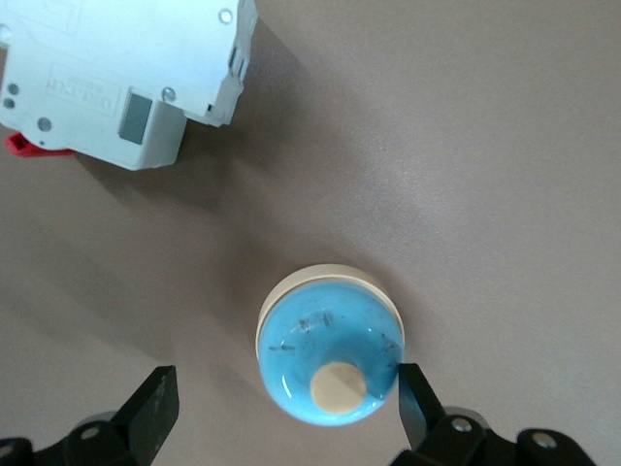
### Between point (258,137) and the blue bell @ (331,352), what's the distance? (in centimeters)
8.6 cm

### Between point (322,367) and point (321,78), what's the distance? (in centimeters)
10.7 cm

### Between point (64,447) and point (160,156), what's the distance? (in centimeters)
9.0 cm

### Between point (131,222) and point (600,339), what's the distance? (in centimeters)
21.7 cm

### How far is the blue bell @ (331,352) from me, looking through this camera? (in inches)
5.1 in

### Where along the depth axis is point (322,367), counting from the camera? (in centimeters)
12.9 cm

